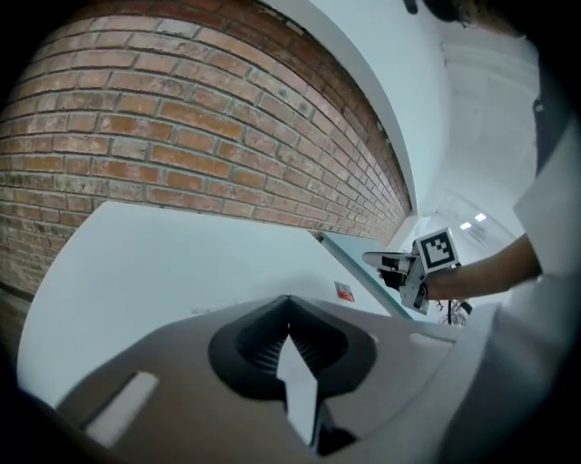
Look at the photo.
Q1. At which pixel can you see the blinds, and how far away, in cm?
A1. No blinds in view

